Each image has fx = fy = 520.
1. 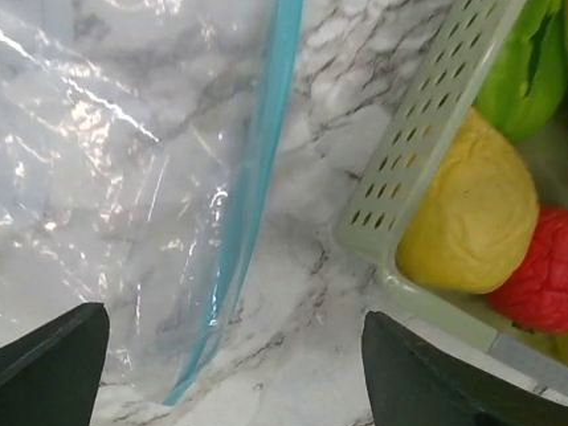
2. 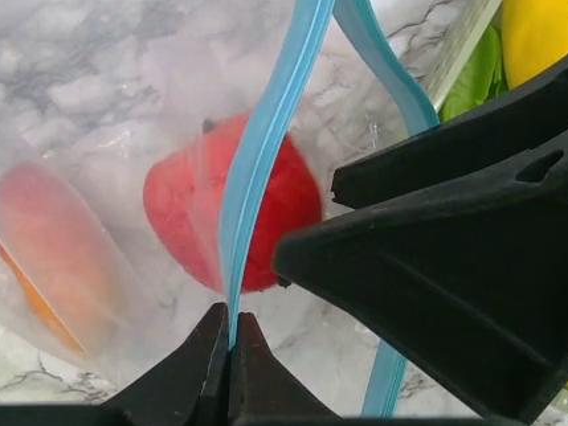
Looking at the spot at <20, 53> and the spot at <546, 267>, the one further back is the spot at <20, 53>.
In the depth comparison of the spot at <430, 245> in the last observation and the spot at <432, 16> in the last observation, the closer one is the spot at <430, 245> in the last observation.
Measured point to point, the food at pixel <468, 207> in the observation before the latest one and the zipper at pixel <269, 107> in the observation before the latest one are 4.3 inches apart.
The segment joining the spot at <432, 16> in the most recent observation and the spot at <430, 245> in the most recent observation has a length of 11.3 inches.
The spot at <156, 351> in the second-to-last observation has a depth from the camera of 10.5 inches.
